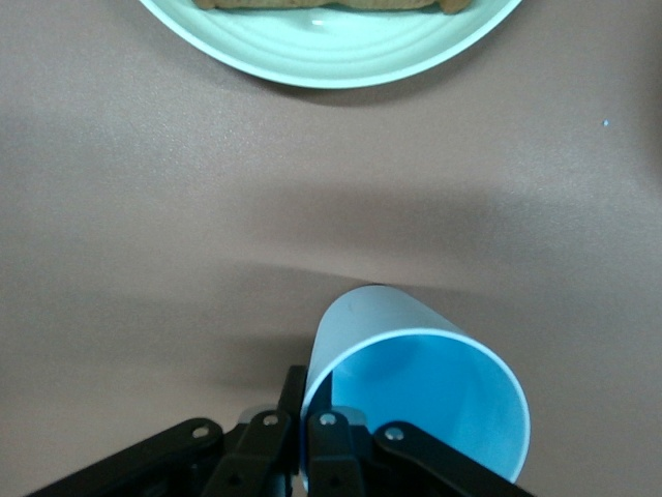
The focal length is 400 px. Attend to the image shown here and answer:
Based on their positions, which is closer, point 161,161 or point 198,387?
point 161,161

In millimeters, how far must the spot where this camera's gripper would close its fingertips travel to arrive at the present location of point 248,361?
56

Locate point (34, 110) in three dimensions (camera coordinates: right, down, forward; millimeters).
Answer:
(-137, -65, 181)

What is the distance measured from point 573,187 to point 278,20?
0.523ft

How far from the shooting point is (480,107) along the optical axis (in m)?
0.19

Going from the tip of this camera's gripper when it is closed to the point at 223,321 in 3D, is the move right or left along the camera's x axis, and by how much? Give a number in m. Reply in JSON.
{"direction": "left", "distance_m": 0.046}

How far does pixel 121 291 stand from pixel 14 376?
74 millimetres

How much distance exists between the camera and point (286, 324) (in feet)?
0.67

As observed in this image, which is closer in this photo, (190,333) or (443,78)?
(443,78)

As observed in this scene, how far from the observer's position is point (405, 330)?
116mm

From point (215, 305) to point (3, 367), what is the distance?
115 millimetres

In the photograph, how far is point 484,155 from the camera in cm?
19.2

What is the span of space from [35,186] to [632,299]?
0.30 m

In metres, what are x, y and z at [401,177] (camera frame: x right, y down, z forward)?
(0.032, -0.036, 0.192)

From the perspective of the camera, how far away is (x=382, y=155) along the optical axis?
0.19 m

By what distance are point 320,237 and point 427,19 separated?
10.7cm

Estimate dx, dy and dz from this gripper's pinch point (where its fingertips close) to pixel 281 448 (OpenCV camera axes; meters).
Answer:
(-0.004, -0.011, -0.059)

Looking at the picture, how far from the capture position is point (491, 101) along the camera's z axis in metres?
0.19

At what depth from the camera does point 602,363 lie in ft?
0.71

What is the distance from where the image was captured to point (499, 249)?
20.1cm

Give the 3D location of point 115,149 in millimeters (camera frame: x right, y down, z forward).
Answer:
(-102, -48, 186)

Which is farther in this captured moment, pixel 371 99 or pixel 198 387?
pixel 198 387

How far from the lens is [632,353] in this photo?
215 millimetres

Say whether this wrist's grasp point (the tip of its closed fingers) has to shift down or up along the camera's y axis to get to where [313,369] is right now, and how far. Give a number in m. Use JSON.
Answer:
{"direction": "up", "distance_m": 0.024}

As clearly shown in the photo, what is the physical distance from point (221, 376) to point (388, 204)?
12.3 centimetres
